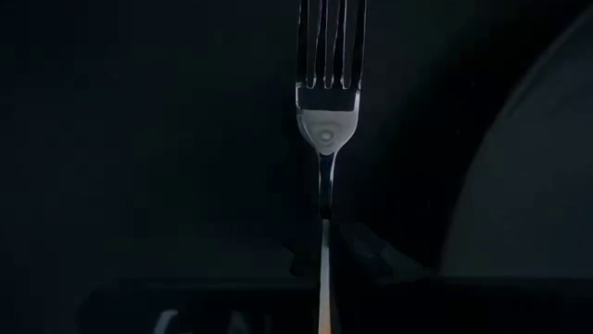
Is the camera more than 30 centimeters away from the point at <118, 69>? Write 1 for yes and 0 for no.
0

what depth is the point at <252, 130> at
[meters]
0.121 meters

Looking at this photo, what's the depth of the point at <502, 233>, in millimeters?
150 millimeters

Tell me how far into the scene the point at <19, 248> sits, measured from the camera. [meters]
0.118 meters

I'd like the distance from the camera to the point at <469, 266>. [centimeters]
15.0 centimeters

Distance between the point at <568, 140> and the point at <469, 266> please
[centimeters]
7.8 centimeters

